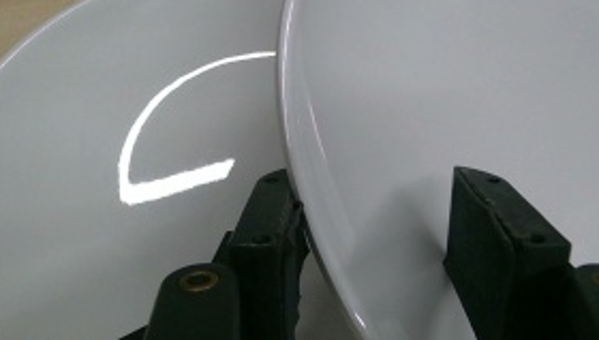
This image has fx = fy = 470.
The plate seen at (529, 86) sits 135 millimetres from the camera.
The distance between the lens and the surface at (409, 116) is 104 millimetres.
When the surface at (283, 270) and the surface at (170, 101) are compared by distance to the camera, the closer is the surface at (283, 270).
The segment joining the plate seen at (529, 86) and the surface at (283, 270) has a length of 103 millimetres.
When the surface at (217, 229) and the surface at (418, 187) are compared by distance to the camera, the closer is the surface at (418, 187).
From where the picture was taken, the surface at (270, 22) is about 181 millimetres away.
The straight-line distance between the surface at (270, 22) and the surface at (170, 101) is 52 millimetres.
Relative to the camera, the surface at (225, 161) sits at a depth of 157 millimetres.
